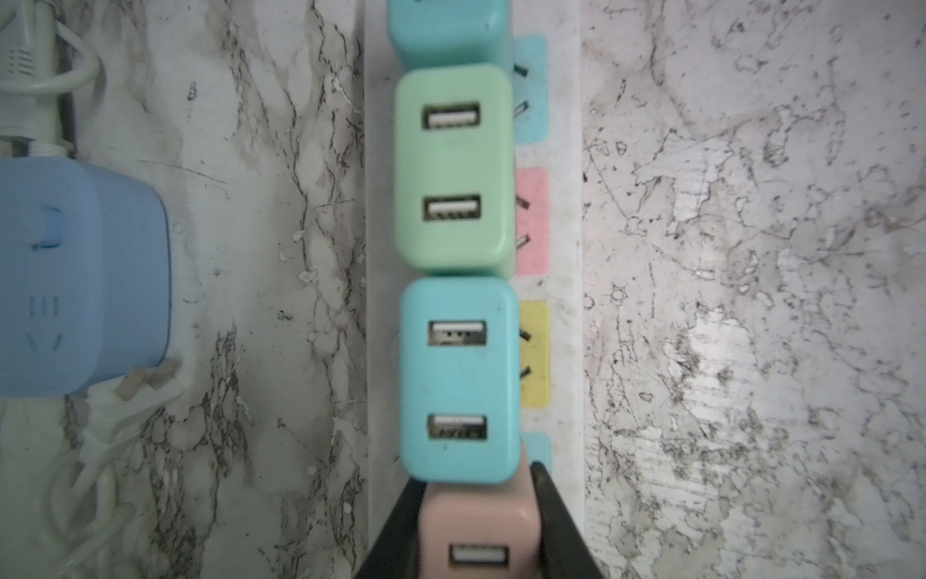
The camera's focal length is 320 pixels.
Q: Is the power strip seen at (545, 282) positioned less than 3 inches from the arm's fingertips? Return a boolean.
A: True
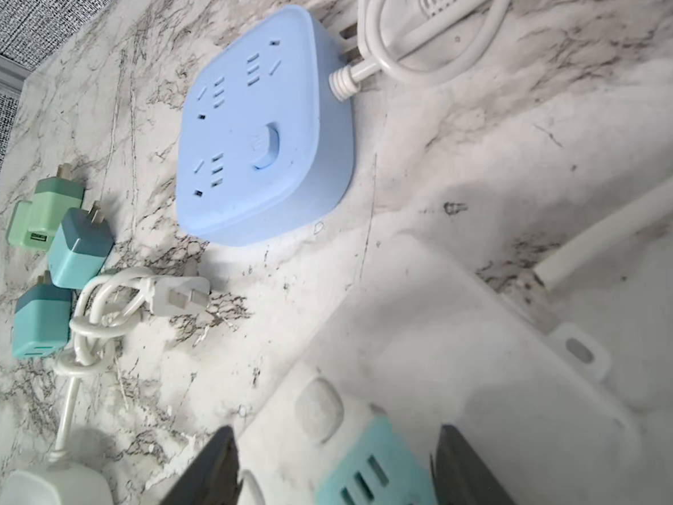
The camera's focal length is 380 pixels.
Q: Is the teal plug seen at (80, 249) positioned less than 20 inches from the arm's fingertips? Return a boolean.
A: True
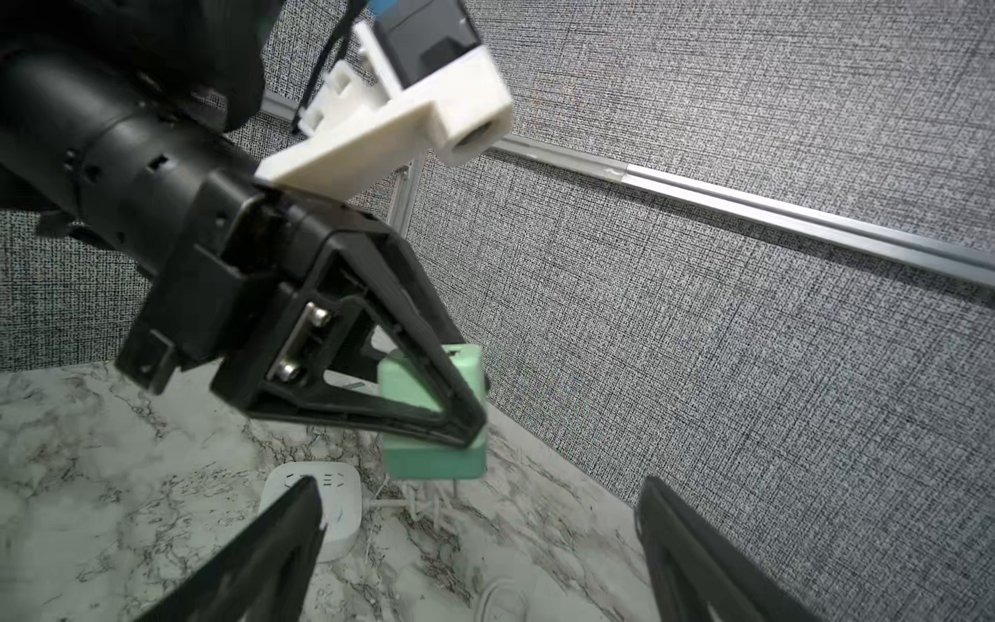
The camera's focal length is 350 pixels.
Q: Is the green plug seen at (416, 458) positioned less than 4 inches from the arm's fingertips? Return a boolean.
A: True
